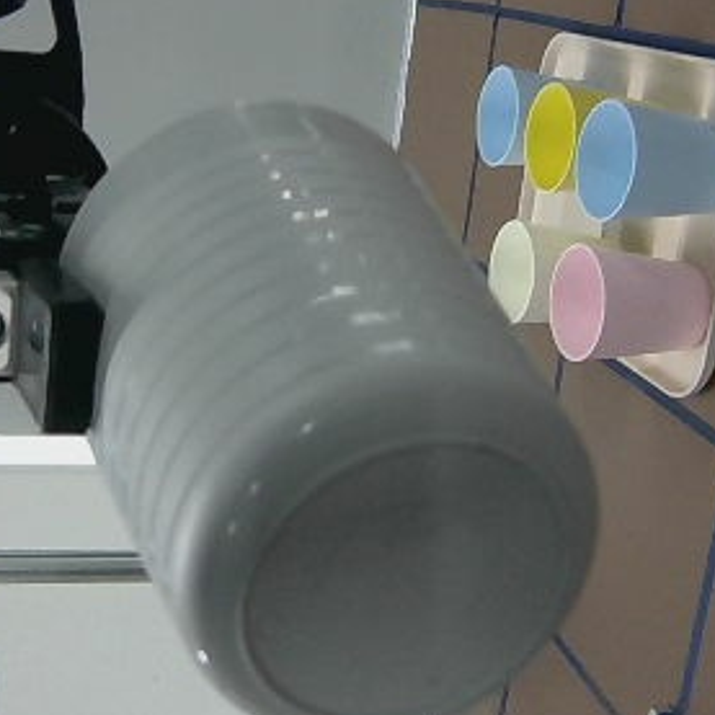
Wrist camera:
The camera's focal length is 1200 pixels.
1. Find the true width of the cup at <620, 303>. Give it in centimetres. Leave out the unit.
6.4
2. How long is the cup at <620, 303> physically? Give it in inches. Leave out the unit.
4.0
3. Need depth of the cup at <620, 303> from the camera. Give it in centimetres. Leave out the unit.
75.1
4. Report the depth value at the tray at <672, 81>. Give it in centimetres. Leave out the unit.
83.3
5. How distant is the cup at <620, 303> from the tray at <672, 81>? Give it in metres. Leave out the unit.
0.181
